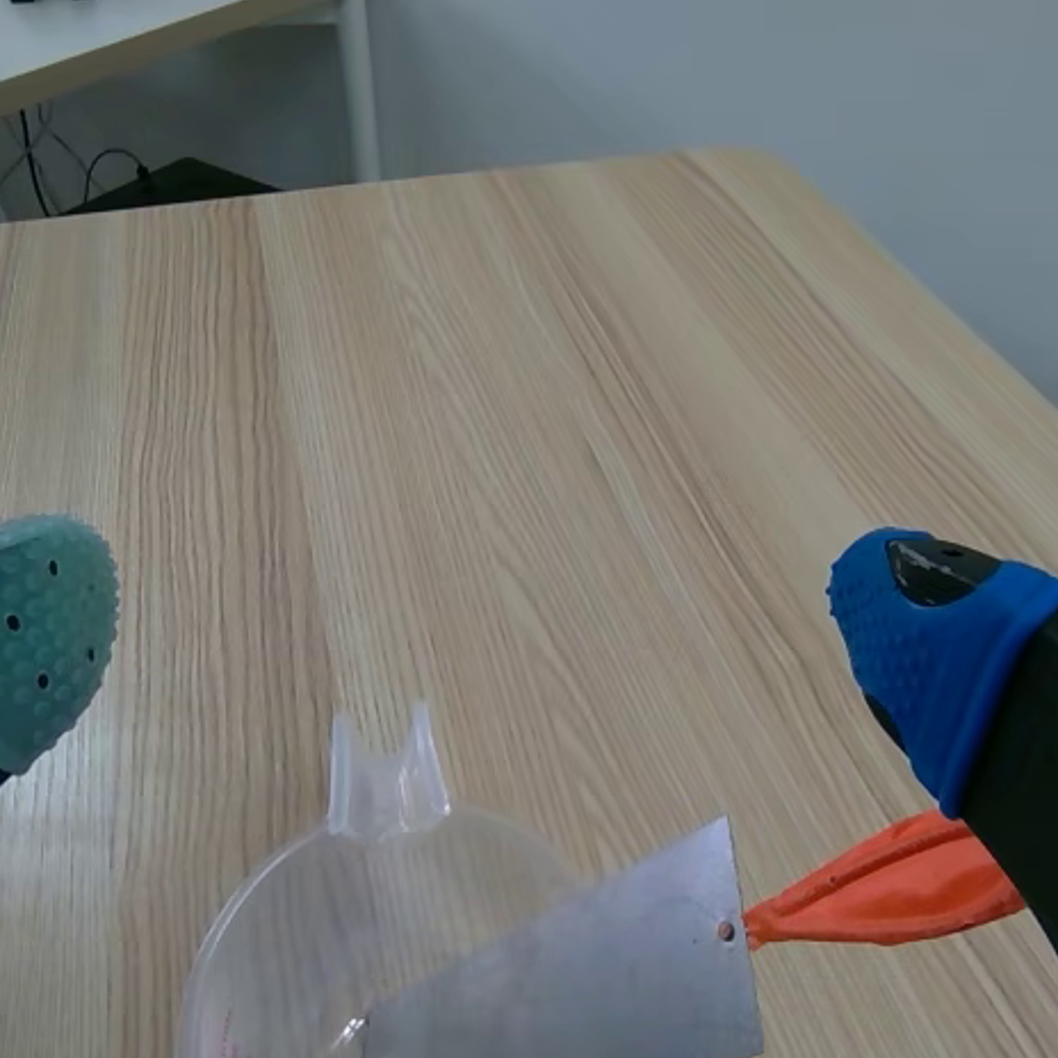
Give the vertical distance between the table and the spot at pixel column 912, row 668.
21.7 cm
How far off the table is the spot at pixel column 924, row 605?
22.4 cm
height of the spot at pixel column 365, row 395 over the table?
0.0 cm
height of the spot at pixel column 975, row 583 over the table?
23.0 cm
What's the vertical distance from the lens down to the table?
29.6 cm
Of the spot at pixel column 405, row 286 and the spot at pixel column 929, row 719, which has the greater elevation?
the spot at pixel column 929, row 719
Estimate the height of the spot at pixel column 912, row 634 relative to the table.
22.1 cm
